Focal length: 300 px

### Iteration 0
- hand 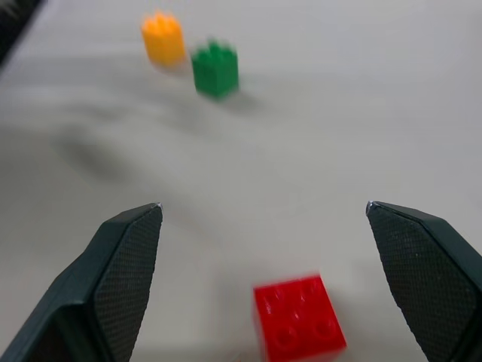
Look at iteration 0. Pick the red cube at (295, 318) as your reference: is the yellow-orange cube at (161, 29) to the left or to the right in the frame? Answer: left

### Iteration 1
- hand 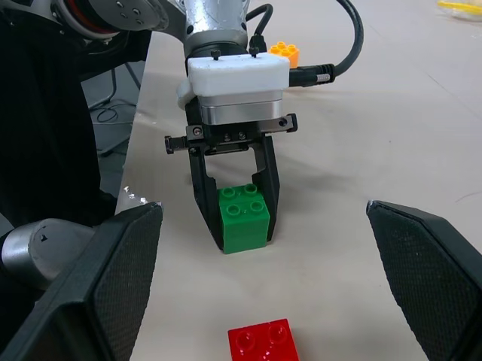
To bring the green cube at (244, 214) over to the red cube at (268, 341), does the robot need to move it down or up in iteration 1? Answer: down
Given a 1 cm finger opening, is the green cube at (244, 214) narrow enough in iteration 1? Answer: no
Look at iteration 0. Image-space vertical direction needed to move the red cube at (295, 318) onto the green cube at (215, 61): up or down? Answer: up
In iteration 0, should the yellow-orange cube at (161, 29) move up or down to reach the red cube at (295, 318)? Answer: down
